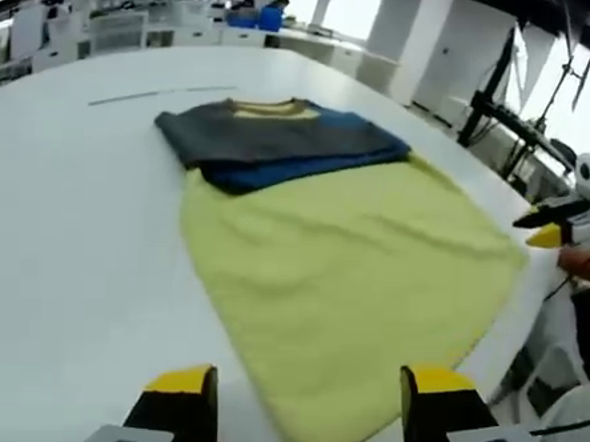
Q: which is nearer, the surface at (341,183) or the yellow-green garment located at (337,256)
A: the yellow-green garment located at (337,256)
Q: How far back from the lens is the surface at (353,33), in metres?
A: 4.260 metres
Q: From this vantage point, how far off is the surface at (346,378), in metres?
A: 0.137 metres
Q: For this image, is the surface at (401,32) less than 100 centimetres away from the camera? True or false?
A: false
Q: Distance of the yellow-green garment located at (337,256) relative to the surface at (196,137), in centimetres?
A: 20.1 centimetres
